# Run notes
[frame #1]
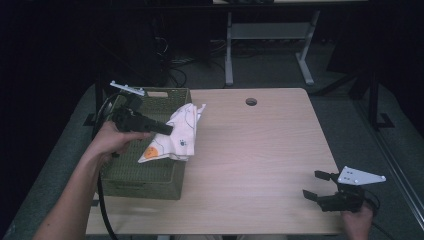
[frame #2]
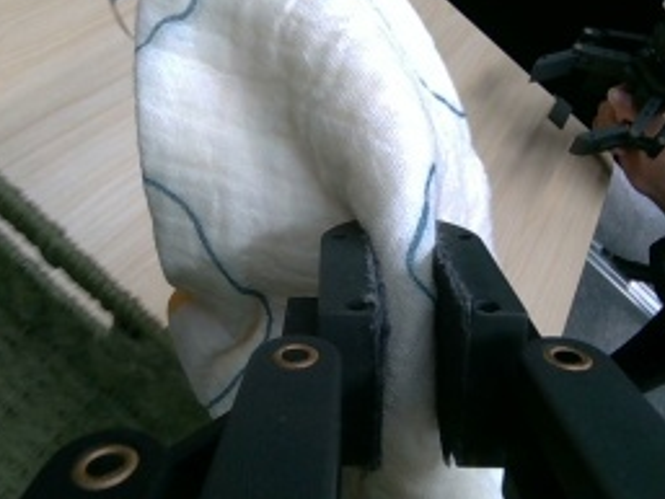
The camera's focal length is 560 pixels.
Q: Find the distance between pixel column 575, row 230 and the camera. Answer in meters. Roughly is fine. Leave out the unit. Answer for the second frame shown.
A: 0.51
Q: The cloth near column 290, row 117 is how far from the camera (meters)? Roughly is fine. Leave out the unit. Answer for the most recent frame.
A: 0.10
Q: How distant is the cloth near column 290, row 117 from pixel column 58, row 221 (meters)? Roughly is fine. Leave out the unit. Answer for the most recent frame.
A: 0.26
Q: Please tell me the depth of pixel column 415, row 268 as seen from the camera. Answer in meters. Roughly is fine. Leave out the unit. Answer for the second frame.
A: 0.09
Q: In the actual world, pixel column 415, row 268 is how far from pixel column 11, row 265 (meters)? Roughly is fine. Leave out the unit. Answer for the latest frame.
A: 0.20
